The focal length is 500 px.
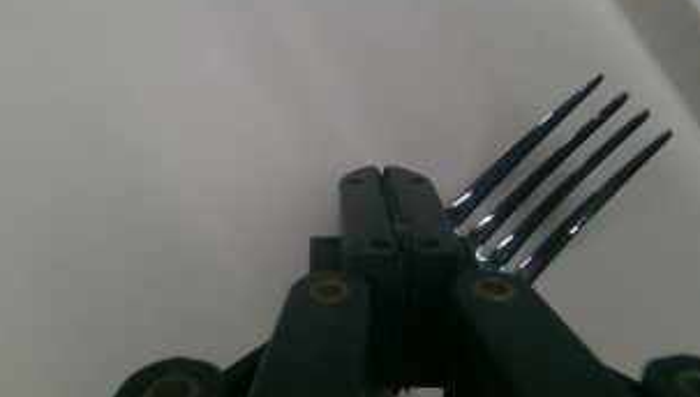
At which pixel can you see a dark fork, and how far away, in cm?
(562, 192), 11.5 cm

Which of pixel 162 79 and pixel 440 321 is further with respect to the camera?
pixel 162 79

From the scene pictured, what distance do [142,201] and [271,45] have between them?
0.157 ft

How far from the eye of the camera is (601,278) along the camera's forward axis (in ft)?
0.37

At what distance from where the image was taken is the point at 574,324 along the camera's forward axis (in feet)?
0.37

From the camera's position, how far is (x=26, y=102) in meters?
0.12

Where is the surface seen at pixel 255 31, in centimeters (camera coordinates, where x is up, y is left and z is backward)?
(4.1, 2.3, -11.9)

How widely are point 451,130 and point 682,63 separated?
53 mm

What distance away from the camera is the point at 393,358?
73 mm

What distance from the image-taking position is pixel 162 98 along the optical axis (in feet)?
0.39

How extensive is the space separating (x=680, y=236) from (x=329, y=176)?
0.08 meters

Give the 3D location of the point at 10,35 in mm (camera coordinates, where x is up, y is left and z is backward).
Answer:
(40, 83, -119)

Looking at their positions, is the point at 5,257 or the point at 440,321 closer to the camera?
the point at 440,321

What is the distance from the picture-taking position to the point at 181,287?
113mm

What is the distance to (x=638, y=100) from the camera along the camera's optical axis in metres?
0.12

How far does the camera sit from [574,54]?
0.390 feet

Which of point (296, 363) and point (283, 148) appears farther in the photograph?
point (283, 148)
